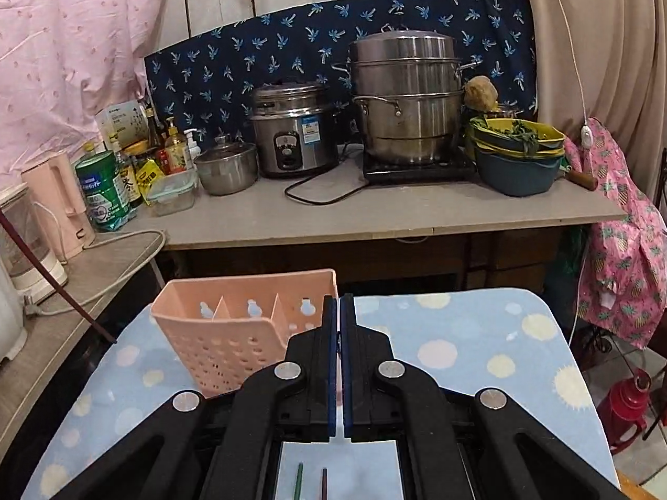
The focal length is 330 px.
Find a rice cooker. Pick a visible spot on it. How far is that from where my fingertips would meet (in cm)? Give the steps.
Where the fingertips would meet: at (341, 315), depth ≈ 12.9 cm
Rice cooker: at (291, 116), depth ≈ 81.8 cm
Ahead = object depth − fingertip depth = 81.8 − 12.9 = 68.9 cm
Right of the fingertips ≈ -12.6 cm
Down from the fingertips ≈ -32.6 cm
Distance = √(ahead² + right² + down²) = √(68.9² + (-12.6)² + (-32.6)²) = 77.3 cm
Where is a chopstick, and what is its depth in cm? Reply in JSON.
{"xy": [297, 494], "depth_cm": 22.5}
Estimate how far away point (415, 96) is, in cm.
67.2
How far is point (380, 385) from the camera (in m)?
0.069
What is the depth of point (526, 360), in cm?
32.3
